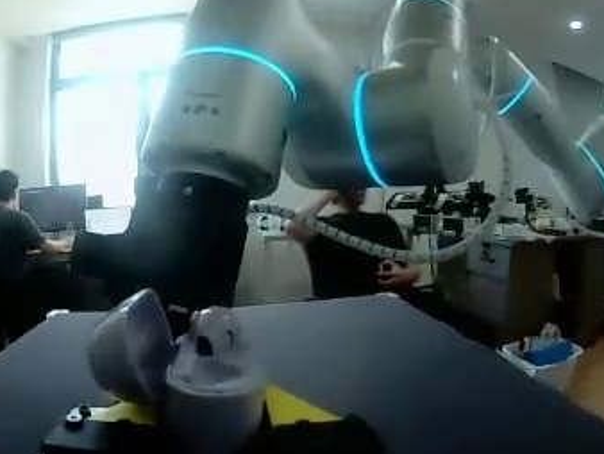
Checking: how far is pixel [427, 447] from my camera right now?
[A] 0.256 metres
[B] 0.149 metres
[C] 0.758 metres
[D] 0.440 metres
[A]
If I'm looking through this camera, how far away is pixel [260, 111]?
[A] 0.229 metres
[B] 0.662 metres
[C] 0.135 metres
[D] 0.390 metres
[A]
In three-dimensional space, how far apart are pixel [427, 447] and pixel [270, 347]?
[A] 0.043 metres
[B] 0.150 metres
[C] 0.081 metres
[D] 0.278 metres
[D]
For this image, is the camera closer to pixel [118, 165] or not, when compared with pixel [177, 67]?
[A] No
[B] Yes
[A]
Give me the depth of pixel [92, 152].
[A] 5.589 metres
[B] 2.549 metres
[B]
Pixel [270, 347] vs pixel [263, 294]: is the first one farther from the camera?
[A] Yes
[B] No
[B]
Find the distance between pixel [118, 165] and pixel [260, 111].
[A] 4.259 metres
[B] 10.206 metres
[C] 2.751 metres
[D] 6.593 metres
[C]
